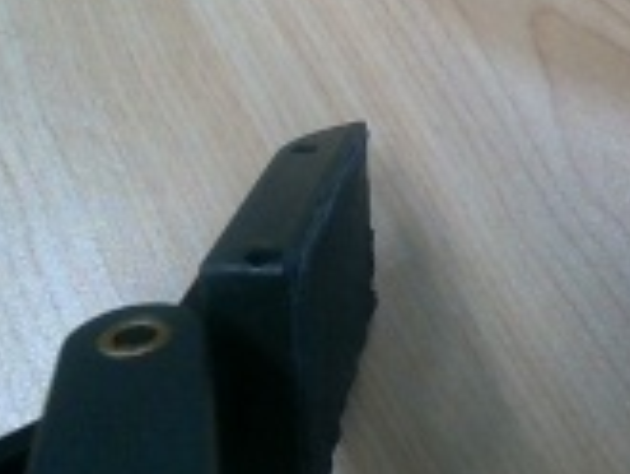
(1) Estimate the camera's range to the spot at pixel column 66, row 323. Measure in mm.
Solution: I'd estimate 117 millimetres.
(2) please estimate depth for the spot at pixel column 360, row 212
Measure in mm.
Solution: That's 91 millimetres.
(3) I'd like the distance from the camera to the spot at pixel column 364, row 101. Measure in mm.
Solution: 124 millimetres, roughly.
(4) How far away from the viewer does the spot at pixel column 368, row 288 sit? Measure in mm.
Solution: The depth is 107 millimetres.
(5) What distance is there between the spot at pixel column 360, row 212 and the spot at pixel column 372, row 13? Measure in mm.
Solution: About 52 millimetres.
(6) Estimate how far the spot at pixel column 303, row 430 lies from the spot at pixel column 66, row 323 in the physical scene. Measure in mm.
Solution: Approximately 53 millimetres.
